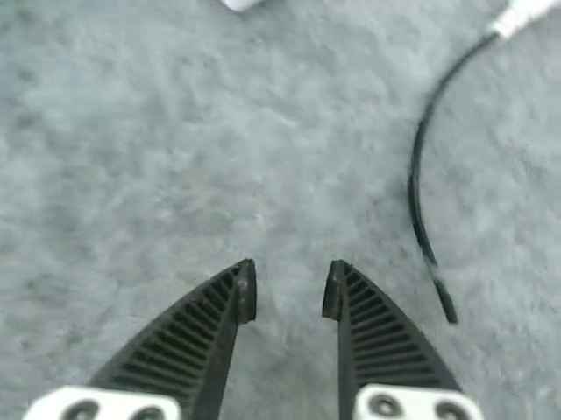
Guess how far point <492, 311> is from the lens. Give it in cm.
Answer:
15.8 centimeters
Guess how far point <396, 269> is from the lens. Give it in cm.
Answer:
14.5 centimeters
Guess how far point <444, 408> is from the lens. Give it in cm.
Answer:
7.5 centimeters
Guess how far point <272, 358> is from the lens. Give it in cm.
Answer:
12.9 centimeters
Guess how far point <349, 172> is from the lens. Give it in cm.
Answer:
14.1 centimeters
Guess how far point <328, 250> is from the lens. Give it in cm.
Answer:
13.7 centimeters
